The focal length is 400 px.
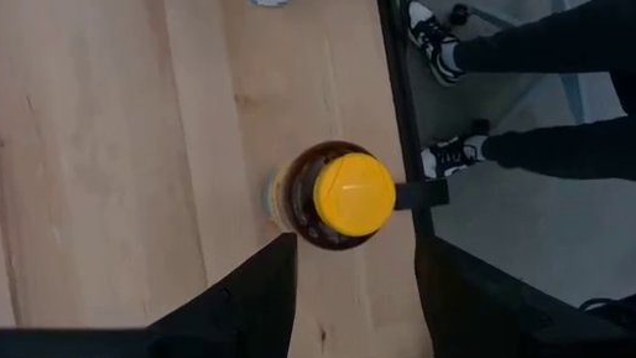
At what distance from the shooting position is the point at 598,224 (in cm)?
154.1

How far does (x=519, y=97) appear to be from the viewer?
133.5 centimetres

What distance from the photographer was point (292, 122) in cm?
36.3

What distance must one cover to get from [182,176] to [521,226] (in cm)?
140.0

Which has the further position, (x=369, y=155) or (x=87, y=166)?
(x=87, y=166)

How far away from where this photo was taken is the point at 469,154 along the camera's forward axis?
1.252 m

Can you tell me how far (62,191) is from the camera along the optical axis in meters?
0.309

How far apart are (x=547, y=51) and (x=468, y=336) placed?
1.055 m

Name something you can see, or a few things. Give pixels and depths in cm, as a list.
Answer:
- yellow cap (340, 193): 22.8 cm

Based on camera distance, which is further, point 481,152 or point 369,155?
point 481,152

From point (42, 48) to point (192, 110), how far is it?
4.66 inches

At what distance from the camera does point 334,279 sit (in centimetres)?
36.6

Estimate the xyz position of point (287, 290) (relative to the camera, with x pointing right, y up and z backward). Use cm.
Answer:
(-0.7, -2.4, -8.7)

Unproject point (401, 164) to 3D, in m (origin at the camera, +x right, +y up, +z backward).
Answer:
(0.082, 0.014, -0.392)

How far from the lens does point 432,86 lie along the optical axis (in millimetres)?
1309

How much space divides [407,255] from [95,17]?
0.340 m

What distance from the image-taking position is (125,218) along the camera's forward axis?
0.320 m

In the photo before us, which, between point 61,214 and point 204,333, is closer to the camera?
point 204,333
